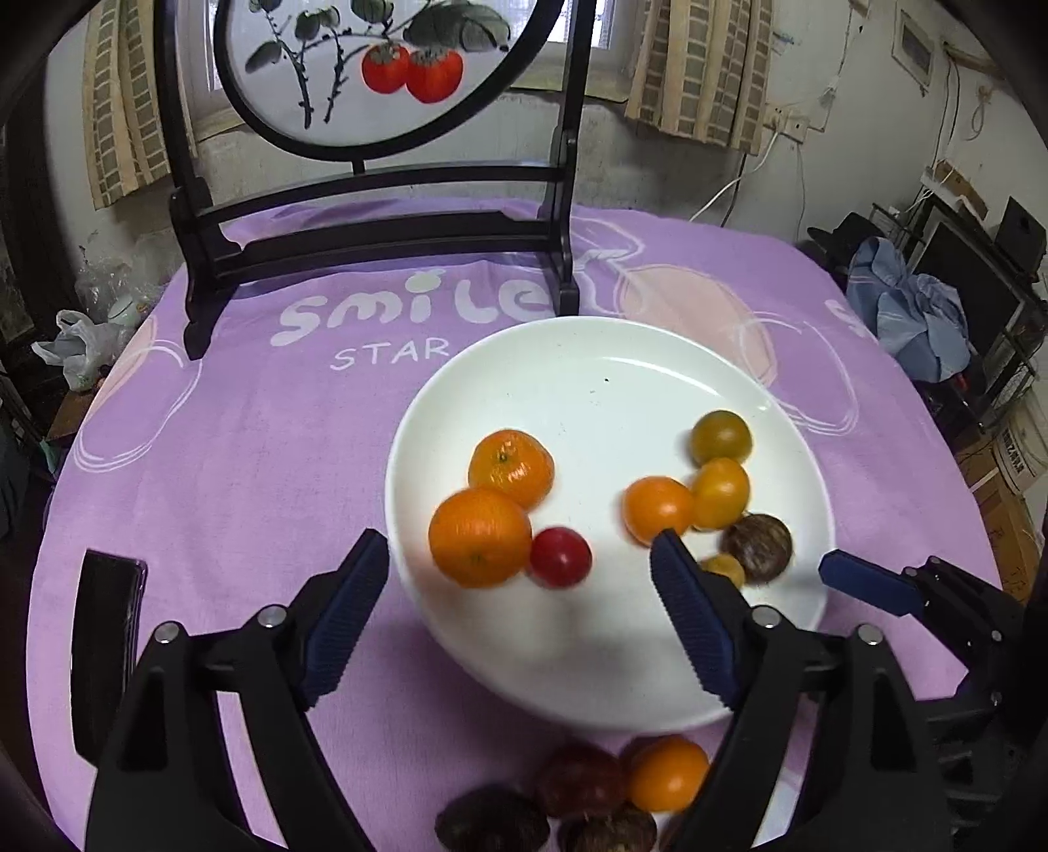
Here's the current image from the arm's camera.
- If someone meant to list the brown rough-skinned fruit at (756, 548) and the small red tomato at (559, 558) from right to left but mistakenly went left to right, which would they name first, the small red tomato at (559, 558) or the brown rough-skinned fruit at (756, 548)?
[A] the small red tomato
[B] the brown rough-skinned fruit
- [A]
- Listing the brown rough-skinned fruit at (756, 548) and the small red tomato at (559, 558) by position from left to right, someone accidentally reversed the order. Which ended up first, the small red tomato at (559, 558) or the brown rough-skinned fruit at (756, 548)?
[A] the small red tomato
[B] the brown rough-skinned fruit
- [B]
